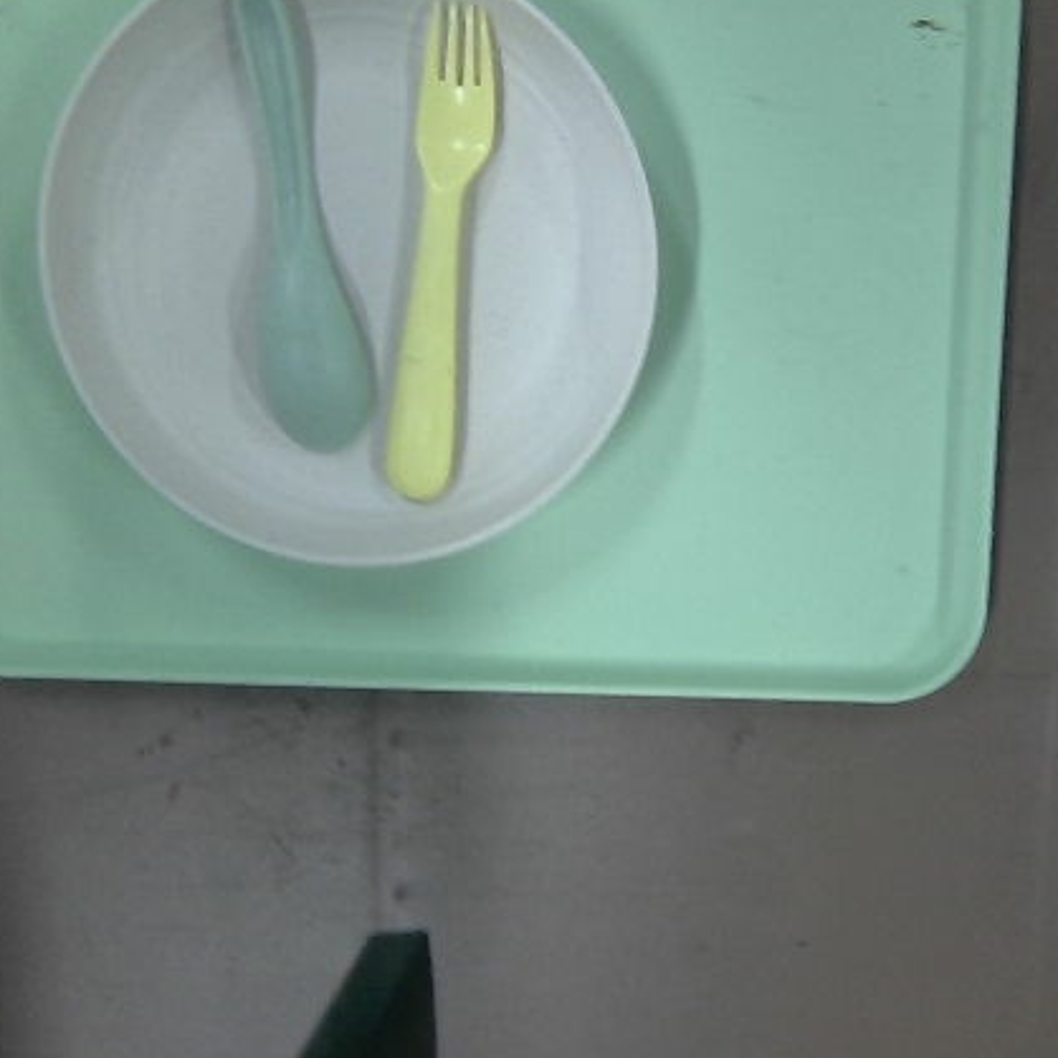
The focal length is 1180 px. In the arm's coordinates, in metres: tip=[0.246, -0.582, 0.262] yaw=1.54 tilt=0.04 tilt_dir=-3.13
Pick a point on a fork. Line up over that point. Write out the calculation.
Fork: pixel (456, 115)
Spot straight below the gripper: (733, 640)
Error right in the image ≈ -0.089 m
Error up in the image ≈ 0.178 m
Image right, in the arm's axes = (cos(yaw), sin(yaw)) = (cos(1.54), sin(1.54)) = (0.031, 1.000)
Image up, in the arm's axes = (-sin(yaw), cos(yaw)) = (-1.000, 0.031)
Move = error right × image right + error up × image up = -0.089 × (0.031, 1.000) + 0.178 × (-1.000, 0.031) = (-0.181, -0.083) m
Goal = tip + move = (0.246, -0.582) + (-0.181, -0.083) = (0.065, -0.665) m
Length of the move = √((-0.181)² + (-0.083)²) = 0.199 m
Lined up to begin with (within 0.02 m)? 0.199 ≥ 0.02, so no
